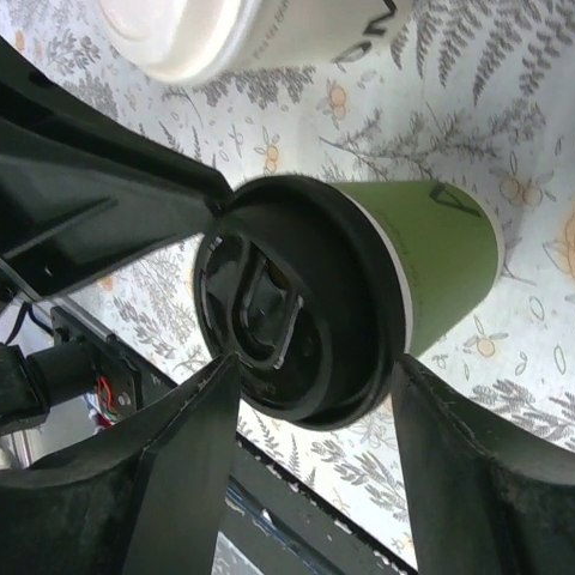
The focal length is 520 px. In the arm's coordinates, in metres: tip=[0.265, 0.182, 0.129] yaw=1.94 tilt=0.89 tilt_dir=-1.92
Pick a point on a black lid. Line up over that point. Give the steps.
Black lid: at (285, 292)
Where the gripper would land: (327, 351)
Error right in the picture ≈ -0.020 m
Error up in the picture ≈ 0.013 m
Picture right, in the arm's axes = (cos(yaw), sin(yaw)) = (cos(1.94), sin(1.94)) = (-0.361, 0.933)
Picture up, in the arm's axes = (-sin(yaw), cos(yaw)) = (-0.933, -0.361)
Move = error right × picture right + error up × picture up = -0.020 × (-0.361, 0.933) + 0.013 × (-0.933, -0.361) = (-0.005, -0.023) m
Goal = tip + move = (0.265, 0.182) + (-0.005, -0.023) = (0.260, 0.159) m
Distance to move = √((-0.005)² + (-0.023)²) = 0.024 m
Lined up already (within 0.02 m)? 0.024 ≥ 0.02, so no
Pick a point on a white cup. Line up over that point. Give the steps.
White cup: at (187, 38)
Where the gripper would land: (327, 351)
Error right in the picture ≈ -0.061 m
Error up in the picture ≈ 0.089 m
Picture right, in the arm's axes = (cos(yaw), sin(yaw)) = (cos(1.94), sin(1.94)) = (-0.361, 0.933)
Picture up, in the arm's axes = (-sin(yaw), cos(yaw)) = (-0.933, -0.361)
Move = error right × picture right + error up × picture up = -0.061 × (-0.361, 0.933) + 0.089 × (-0.933, -0.361) = (-0.061, -0.089) m
Goal = tip + move = (0.265, 0.182) + (-0.061, -0.089) = (0.204, 0.093) m
Distance to move = √((-0.061)² + (-0.089)²) = 0.108 m
Lined up already (within 0.02 m)? 0.108 ≥ 0.02, so no
